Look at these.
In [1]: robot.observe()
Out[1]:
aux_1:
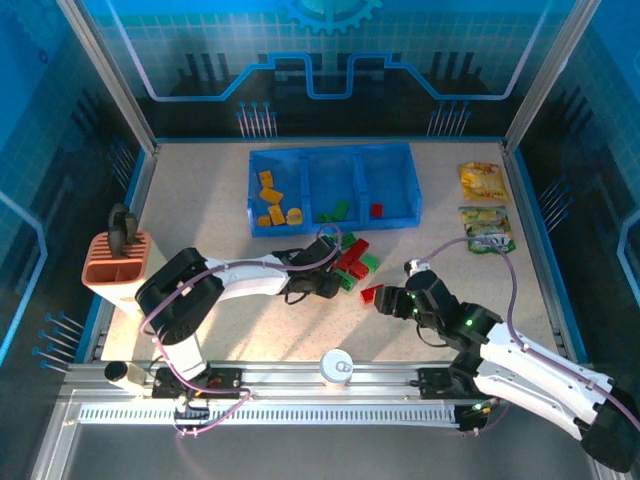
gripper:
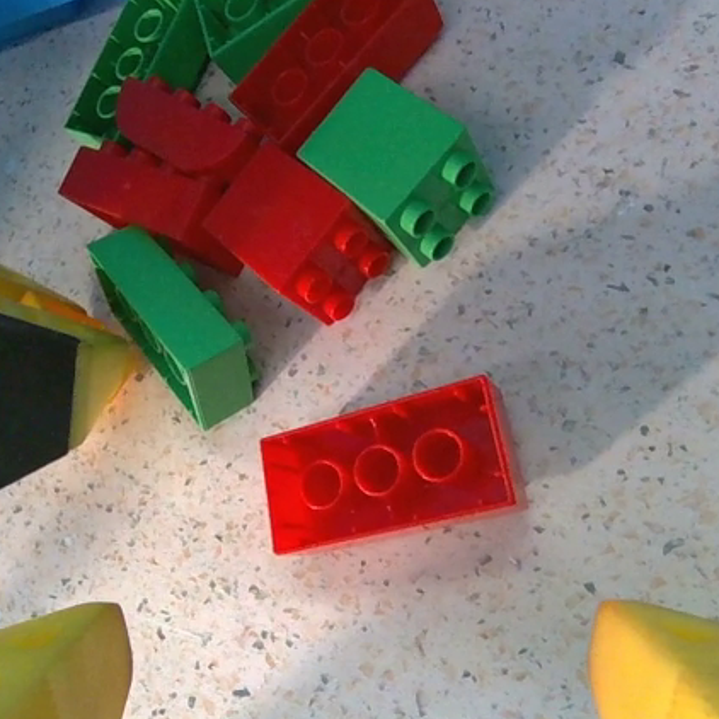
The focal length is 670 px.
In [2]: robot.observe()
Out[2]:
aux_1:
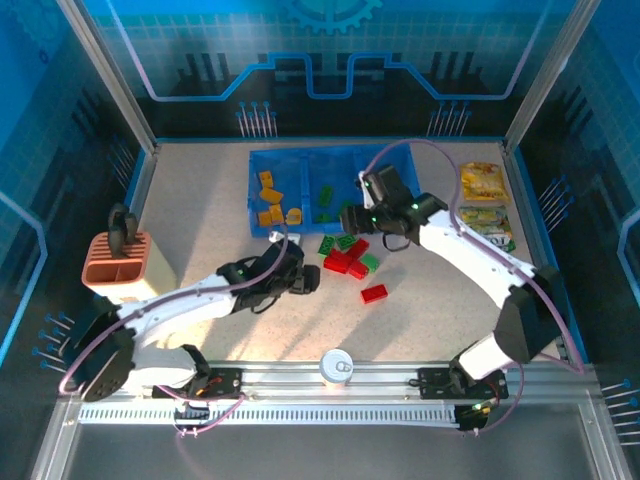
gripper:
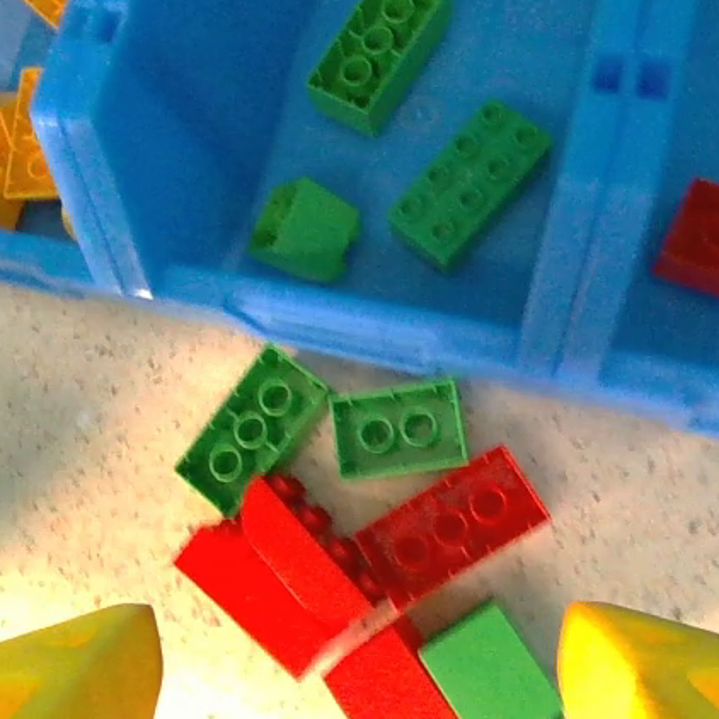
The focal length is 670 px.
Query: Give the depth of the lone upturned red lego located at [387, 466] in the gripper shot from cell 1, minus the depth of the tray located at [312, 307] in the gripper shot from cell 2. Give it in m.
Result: -0.056
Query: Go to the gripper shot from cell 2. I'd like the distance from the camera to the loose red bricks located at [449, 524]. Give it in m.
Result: 0.238
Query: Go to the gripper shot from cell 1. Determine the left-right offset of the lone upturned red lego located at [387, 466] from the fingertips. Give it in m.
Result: 0.008 right
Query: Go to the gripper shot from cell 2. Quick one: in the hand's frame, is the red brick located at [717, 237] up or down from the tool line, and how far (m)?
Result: 0.017 up
